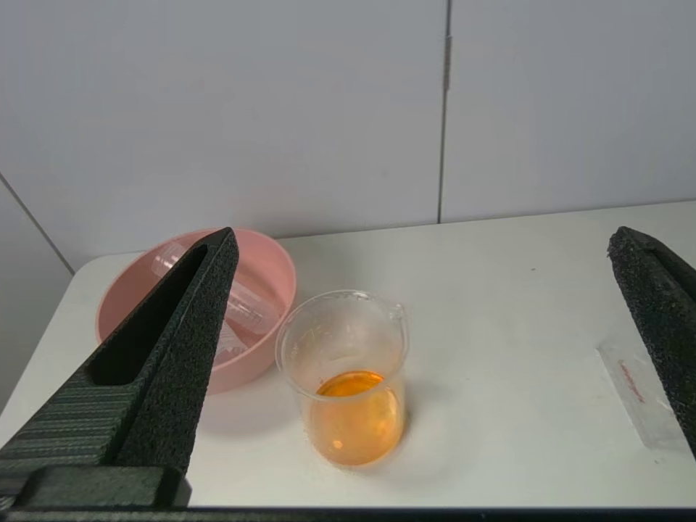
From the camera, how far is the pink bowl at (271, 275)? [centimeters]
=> 41.5 cm
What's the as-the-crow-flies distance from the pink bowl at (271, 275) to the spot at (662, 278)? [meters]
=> 0.347 m
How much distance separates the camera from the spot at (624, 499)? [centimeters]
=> 30.0 cm
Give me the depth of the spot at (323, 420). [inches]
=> 11.6 in
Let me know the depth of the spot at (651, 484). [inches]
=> 11.9 in
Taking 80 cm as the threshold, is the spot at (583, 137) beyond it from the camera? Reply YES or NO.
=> NO
